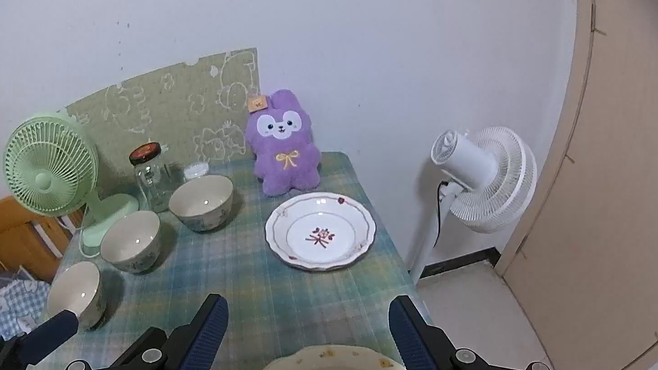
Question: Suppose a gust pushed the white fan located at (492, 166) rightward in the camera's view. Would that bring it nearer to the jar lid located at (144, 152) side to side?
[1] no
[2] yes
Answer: 1

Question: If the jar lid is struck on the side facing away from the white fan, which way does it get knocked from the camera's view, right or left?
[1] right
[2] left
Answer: 1

